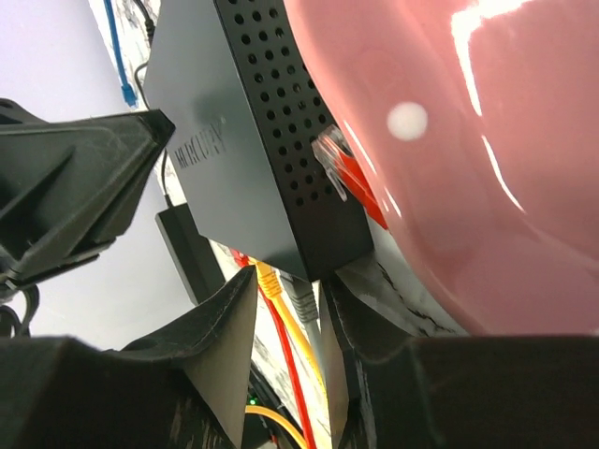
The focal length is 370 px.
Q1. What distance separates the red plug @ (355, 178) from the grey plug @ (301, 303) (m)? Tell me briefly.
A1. They're about 0.074 m apart.

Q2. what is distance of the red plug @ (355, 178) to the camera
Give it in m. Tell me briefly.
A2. Its depth is about 0.093 m.

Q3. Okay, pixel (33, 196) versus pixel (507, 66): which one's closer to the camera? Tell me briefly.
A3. It looks like pixel (507, 66) is nearer.

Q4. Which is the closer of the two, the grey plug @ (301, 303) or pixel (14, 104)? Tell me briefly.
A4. Pretty sure it's the grey plug @ (301, 303).

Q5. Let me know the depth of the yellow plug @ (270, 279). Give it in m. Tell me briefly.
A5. About 0.188 m.

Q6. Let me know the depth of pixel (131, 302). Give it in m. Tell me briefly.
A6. About 0.629 m.

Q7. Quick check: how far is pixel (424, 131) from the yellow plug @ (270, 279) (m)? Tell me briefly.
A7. I'd say 0.139 m.

